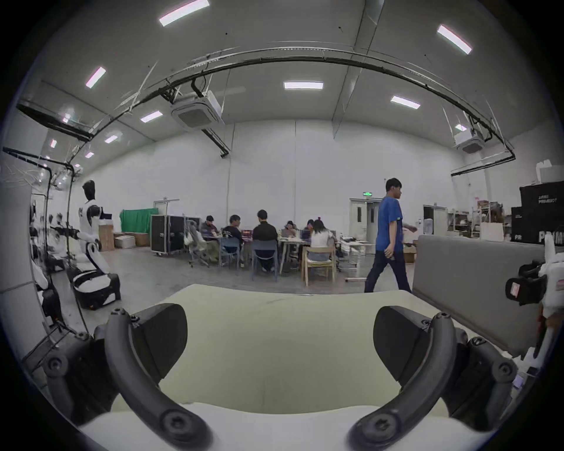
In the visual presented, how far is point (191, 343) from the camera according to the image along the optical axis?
59.0 cm

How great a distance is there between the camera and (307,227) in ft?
15.19

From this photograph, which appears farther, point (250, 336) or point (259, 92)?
point (259, 92)

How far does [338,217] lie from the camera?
5.91 metres

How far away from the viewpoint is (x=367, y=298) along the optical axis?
1146mm

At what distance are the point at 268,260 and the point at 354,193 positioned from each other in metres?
4.34

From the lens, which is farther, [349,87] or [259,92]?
[259,92]

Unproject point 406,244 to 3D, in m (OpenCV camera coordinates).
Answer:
(4.150, 0.600, 4.545)

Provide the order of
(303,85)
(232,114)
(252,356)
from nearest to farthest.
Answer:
1. (252,356)
2. (303,85)
3. (232,114)

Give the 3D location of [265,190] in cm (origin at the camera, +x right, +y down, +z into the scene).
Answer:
(-61.3, -135.1, 609.5)

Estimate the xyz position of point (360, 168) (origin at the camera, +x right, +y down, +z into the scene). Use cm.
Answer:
(306.6, -227.4, 583.7)

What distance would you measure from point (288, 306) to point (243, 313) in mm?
322

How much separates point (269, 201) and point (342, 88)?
15.448 feet

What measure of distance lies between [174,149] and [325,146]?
6948 mm

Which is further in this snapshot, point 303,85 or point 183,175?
point 183,175

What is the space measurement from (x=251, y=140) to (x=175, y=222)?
4.28m

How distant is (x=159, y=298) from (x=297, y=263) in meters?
3.41

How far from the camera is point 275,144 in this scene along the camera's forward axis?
607.5 cm

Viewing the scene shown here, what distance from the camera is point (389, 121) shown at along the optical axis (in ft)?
16.97

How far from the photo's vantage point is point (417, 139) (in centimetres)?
555.5

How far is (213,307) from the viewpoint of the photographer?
1000 millimetres

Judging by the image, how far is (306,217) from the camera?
19.640 ft

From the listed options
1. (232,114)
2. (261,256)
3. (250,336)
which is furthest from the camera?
(232,114)
